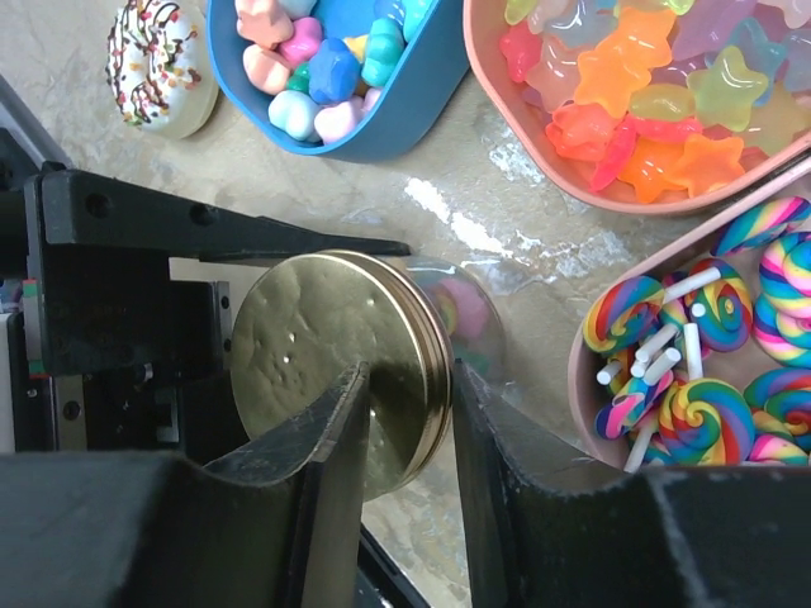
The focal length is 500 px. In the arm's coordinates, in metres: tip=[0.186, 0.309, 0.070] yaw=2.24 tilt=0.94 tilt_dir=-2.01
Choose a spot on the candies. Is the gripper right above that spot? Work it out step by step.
Candies: at (632, 101)
Spot straight below the gripper: (410, 371)
Offset right in the image ≈ 0.055 m
Offset up in the image ≈ 0.079 m
Image right, in the arm's axes = (cos(yaw), sin(yaw)) = (cos(2.24), sin(2.24)) = (-0.620, 0.784)
Image up, in the arm's axes = (-sin(yaw), cos(yaw)) = (-0.784, -0.620)
Move = offset right × image right + offset up × image up = 0.055 × (-0.620, 0.784) + 0.079 × (-0.784, -0.620) = (-0.096, -0.006) m
Goal = tip + move = (0.186, 0.309) + (-0.096, -0.006) = (0.090, 0.303) m
Length of the move = √((-0.096)² + (-0.006)²) = 0.096 m
Lined up (within 0.02 m)? 0.096 ≥ 0.02, so no
